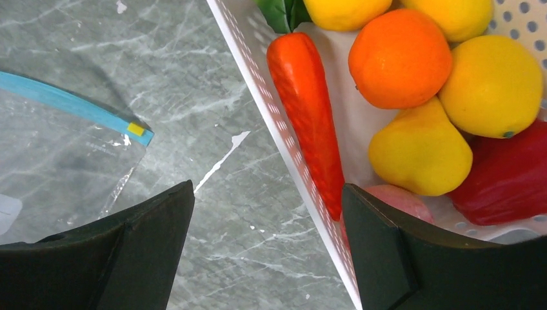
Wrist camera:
[request] If the arm picks up the carrot and sets it down on the lemon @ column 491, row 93, is its sideways motion in the image leftward?
(A) yes
(B) no
[reply] (B)
[request] Suppose the lemon gets nudged to the left in the picture; would it end up more centred?
(A) no
(B) yes
[reply] (B)
